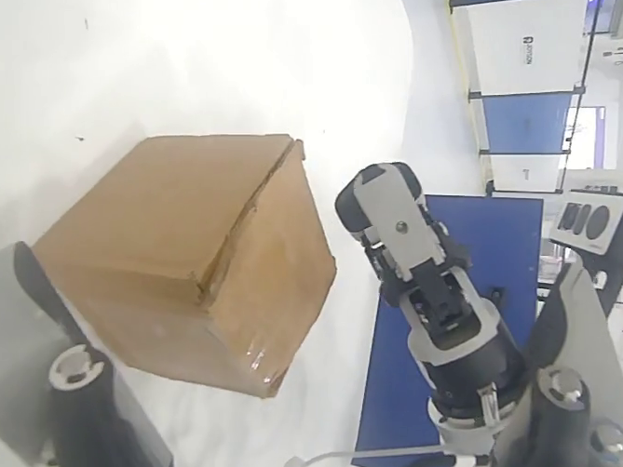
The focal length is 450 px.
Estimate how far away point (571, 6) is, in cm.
328.0
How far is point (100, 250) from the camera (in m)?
0.151
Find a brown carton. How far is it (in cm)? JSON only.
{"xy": [196, 257], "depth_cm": 14.0}
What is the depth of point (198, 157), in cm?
18.4
